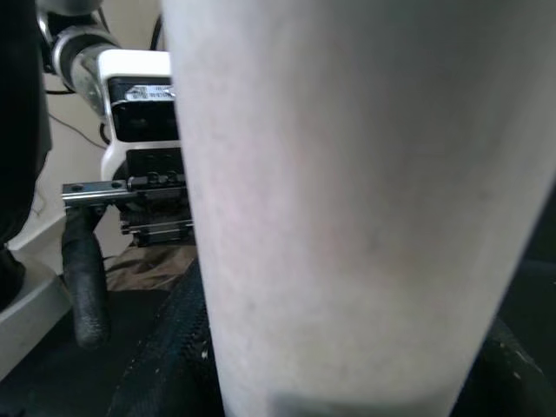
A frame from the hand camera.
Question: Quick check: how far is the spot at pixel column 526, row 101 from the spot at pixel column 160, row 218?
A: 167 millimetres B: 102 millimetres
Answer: A

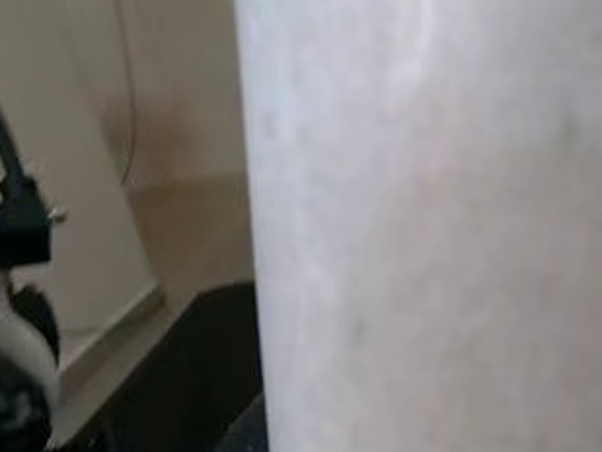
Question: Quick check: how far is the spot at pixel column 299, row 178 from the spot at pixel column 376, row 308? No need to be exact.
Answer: 10 millimetres.

